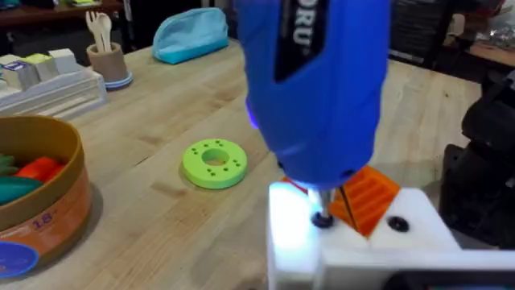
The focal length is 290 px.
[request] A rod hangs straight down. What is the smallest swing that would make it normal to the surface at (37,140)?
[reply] Approximately 82°.
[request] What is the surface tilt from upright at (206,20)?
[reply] Approximately 24°.
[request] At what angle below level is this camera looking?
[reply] Approximately 37°.
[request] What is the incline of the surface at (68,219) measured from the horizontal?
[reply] Approximately 84°.
